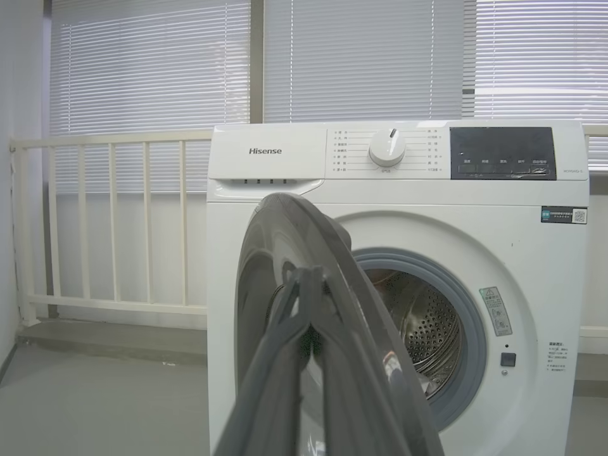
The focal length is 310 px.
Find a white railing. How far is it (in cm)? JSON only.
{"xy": [24, 147], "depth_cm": 119.3}
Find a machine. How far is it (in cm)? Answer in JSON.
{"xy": [455, 195], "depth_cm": 45.4}
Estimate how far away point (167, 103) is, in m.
1.225
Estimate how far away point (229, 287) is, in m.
0.508
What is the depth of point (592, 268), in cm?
121.2
